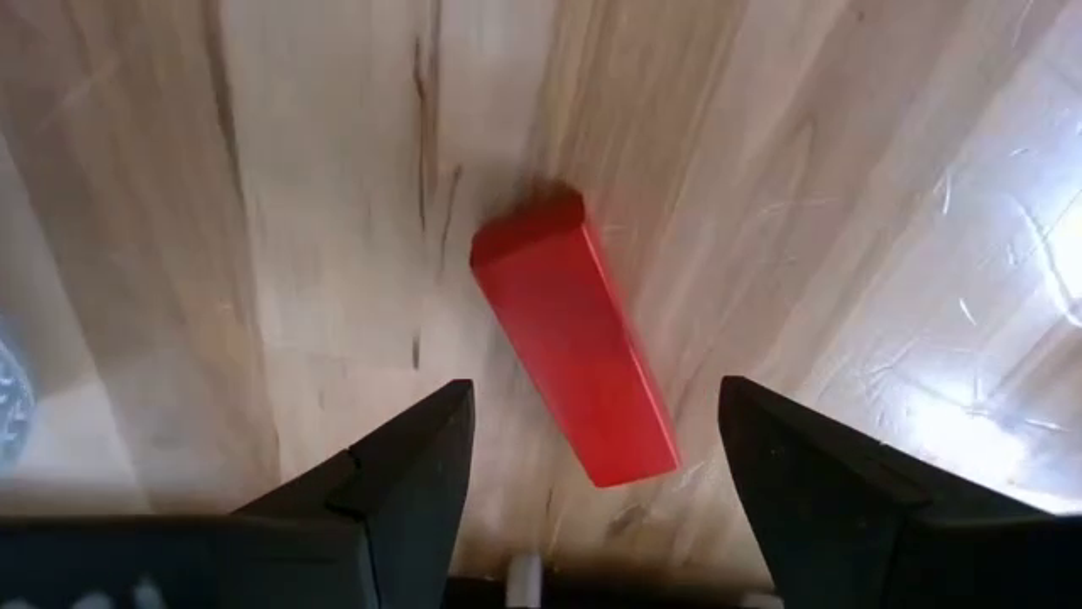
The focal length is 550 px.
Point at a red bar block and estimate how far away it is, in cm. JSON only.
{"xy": [535, 256], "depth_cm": 10.6}
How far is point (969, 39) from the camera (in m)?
0.10
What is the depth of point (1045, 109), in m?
0.10
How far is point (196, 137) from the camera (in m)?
0.11
